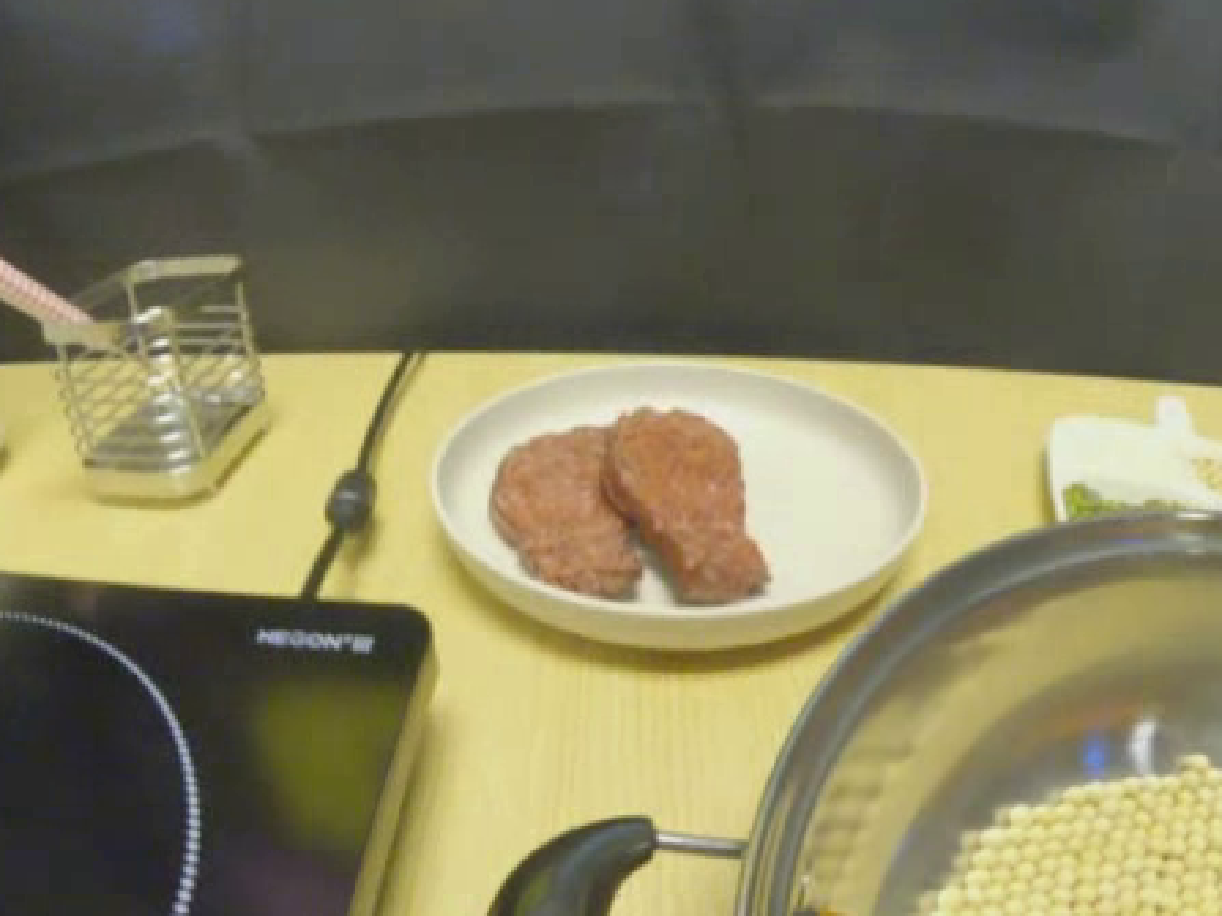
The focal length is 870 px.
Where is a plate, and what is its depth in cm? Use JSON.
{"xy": [837, 488], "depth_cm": 41.0}
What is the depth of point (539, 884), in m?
0.128
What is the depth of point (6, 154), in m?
0.461
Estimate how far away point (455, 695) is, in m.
0.297
